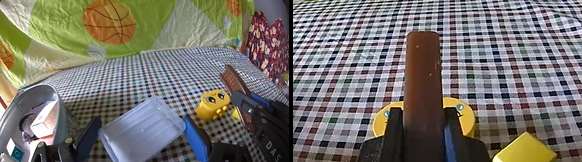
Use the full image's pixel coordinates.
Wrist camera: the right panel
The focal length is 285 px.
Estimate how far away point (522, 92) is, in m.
0.220
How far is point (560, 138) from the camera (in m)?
0.176
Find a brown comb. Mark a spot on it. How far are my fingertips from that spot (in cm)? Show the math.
Where the fingertips would meet: pixel (422, 120), depth: about 12.9 cm
Brown comb: pixel (424, 94), depth: about 11.5 cm
Ahead = object depth - fingertip depth = 11.5 - 12.9 = -1.4 cm
Right of the fingertips: about 0.1 cm
Down from the fingertips: about -1.5 cm
Distance = sqrt(ahead^2 + right^2 + down^2) = sqrt((-1.4)^2 + 0.1^2 + (-1.5)^2) = 2.1 cm
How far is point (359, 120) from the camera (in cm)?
21.4
